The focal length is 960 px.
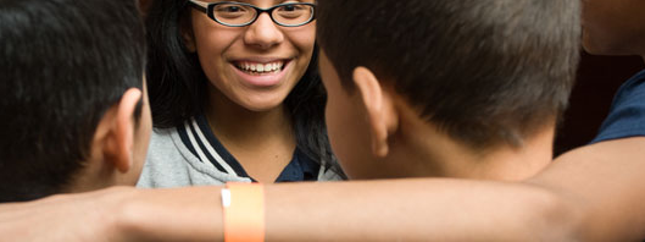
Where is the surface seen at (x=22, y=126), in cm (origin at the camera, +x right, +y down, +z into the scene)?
(-24, 0, 81)

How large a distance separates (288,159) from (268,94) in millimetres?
160

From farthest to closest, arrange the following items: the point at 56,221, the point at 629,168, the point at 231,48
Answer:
the point at 231,48, the point at 629,168, the point at 56,221

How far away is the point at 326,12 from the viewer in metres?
0.95

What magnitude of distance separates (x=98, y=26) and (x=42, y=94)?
2.8 inches

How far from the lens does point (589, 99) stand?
147 inches

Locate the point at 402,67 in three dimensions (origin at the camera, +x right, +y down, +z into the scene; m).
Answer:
(0.07, -0.05, 0.88)

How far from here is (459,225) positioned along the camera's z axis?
2.50 ft

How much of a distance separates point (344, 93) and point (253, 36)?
69cm

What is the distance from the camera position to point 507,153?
0.90 metres

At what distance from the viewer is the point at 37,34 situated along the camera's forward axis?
0.80m

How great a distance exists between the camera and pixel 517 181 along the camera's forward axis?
0.84 metres

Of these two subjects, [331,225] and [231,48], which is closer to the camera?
[331,225]

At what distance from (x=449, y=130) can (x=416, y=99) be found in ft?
0.14

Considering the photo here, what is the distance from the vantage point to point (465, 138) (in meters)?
0.89

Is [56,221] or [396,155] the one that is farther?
[396,155]

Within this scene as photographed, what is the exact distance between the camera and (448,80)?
2.84 feet

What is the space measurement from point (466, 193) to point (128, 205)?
265 mm

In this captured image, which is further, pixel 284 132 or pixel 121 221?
pixel 284 132

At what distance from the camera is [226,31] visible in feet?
5.35

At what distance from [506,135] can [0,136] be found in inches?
17.3

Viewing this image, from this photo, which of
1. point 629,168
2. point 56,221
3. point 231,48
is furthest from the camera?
point 231,48

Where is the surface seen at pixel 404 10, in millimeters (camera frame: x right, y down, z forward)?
(74, -100, 867)
